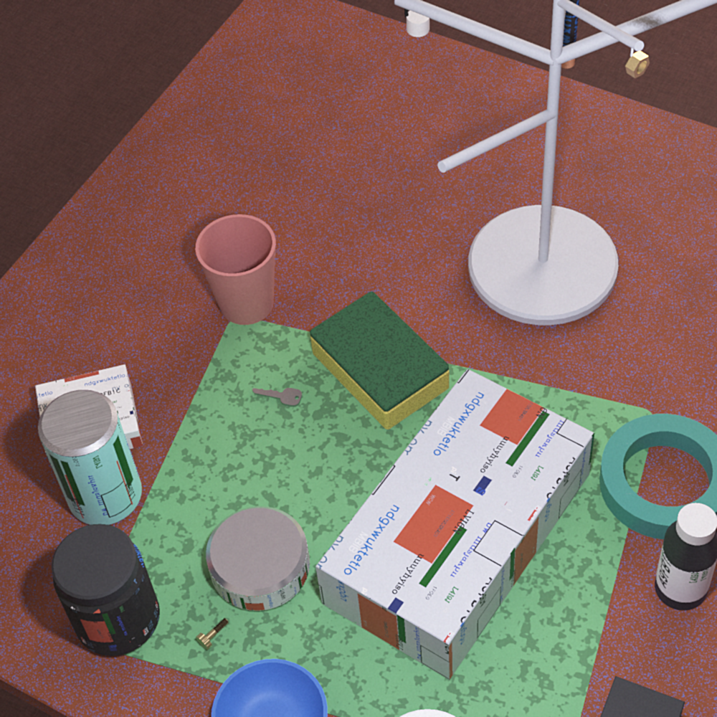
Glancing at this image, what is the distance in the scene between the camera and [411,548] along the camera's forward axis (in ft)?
3.971

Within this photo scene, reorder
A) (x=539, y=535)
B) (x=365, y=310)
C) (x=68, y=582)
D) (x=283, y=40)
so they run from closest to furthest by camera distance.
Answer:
(x=68, y=582) → (x=539, y=535) → (x=365, y=310) → (x=283, y=40)

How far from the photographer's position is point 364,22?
168.0 cm

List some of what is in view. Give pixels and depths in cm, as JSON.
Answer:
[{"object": "cap", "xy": [417, 24], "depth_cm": 128.9}, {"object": "key", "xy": [283, 396], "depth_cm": 138.4}]

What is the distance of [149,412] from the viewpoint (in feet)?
4.550

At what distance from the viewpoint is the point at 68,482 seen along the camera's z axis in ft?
4.140

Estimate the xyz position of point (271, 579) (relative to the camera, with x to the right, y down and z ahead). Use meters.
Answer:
(-0.072, 0.182, 1.238)

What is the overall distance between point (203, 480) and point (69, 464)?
146mm

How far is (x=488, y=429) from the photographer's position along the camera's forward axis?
1272mm

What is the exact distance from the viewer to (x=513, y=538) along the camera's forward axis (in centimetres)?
121.0

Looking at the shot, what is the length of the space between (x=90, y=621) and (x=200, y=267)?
425 mm

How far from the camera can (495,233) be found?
147.0 cm

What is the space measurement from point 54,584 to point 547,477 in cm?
40.7

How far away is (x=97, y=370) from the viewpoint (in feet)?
4.654

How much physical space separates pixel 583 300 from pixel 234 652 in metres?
0.466

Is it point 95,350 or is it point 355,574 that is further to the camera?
point 95,350

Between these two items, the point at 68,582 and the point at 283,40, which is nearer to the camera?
the point at 68,582

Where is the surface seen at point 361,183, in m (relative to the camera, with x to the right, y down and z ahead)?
(0.003, -0.179, 1.538)
